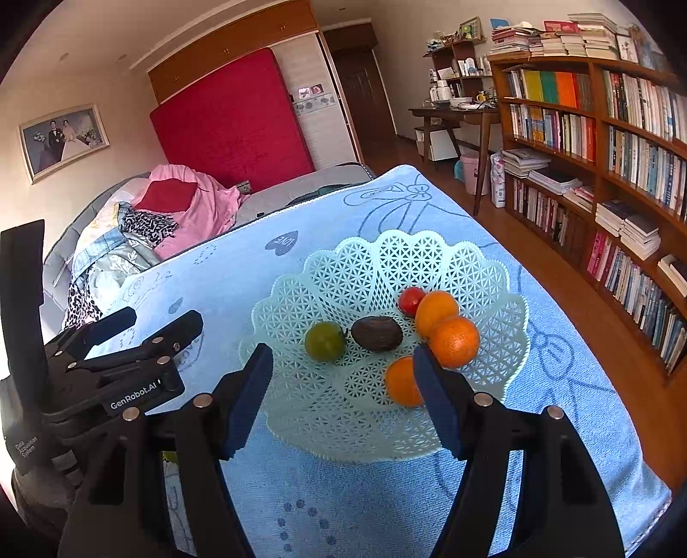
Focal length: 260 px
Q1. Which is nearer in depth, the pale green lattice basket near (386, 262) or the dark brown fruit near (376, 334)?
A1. The dark brown fruit is nearer the lens.

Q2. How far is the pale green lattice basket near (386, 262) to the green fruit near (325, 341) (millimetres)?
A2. 107 mm

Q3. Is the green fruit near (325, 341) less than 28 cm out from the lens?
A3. yes

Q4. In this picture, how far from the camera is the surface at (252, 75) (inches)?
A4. Around 87.1 in.

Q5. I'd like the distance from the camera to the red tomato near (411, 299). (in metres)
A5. 0.231 m, roughly.

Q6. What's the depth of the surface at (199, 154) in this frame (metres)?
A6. Looks like 2.688 m.

